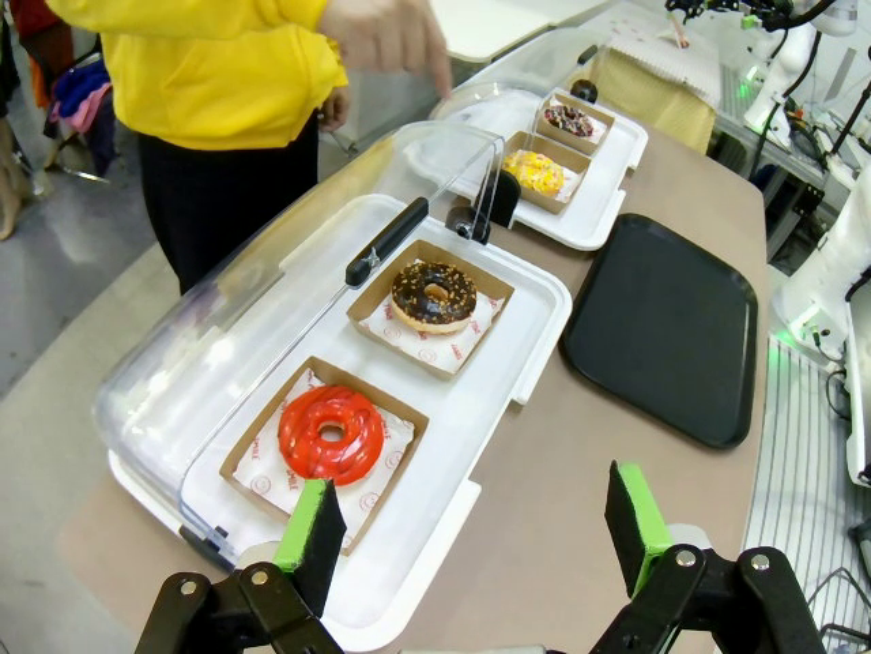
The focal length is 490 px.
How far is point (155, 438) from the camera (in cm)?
25.0
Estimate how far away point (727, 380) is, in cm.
55.7
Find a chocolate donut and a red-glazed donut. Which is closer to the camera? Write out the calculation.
Chocolate donut: pixel (433, 296), depth ≈ 52.4 cm
Red-glazed donut: pixel (343, 459), depth ≈ 39.2 cm
Comparison: 39.2 < 52.4
Closer to the camera: red-glazed donut
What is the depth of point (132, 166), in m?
2.016
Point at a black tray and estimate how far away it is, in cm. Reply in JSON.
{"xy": [660, 330], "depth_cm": 59.0}
